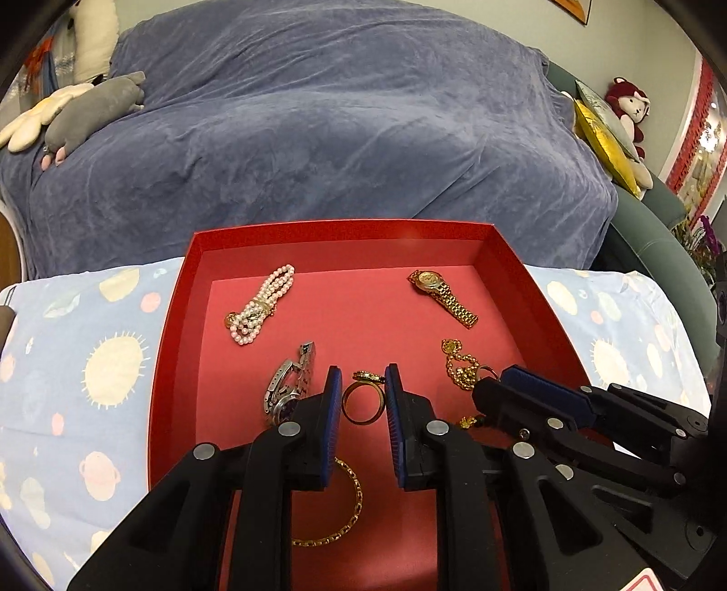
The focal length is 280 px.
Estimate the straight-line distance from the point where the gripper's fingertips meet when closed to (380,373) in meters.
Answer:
0.048

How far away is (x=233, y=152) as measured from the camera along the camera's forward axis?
0.489m

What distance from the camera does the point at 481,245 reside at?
23.3 centimetres

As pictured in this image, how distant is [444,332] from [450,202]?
54.2 cm

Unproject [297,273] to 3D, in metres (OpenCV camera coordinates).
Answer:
(-0.053, -0.025, 0.217)

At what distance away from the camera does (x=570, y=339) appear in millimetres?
220

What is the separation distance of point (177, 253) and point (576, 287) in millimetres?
829

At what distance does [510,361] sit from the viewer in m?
0.192

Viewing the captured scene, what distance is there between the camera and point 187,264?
0.506 ft

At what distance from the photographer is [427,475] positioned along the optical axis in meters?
0.065

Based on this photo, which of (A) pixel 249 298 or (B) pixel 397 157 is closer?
(A) pixel 249 298

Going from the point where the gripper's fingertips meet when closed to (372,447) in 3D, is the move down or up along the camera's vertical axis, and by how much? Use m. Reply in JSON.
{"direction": "down", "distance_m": 0.046}

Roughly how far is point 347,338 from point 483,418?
10.5cm

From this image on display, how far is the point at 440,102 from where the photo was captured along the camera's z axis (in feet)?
2.341

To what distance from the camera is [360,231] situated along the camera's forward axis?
201 mm

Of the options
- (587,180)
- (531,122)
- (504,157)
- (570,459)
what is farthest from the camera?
(531,122)

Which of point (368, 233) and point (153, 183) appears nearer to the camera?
point (368, 233)

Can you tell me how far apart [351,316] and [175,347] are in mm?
120

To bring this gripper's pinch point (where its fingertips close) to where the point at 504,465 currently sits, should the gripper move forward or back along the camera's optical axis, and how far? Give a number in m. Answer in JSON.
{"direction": "back", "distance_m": 0.066}

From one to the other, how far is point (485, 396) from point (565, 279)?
0.841 ft

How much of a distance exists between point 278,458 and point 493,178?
0.754 meters

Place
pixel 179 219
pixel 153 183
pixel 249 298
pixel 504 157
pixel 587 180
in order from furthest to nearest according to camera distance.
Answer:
pixel 587 180 > pixel 504 157 > pixel 179 219 > pixel 153 183 > pixel 249 298

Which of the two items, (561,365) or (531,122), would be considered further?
(531,122)

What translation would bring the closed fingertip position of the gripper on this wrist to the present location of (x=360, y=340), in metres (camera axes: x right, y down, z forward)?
(-0.003, -0.011, 0.060)

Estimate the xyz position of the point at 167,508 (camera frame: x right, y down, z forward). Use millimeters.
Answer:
(-48, 50, 42)

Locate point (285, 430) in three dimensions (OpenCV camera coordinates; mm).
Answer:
(-24, 37, 76)

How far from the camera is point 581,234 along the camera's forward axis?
2.455ft
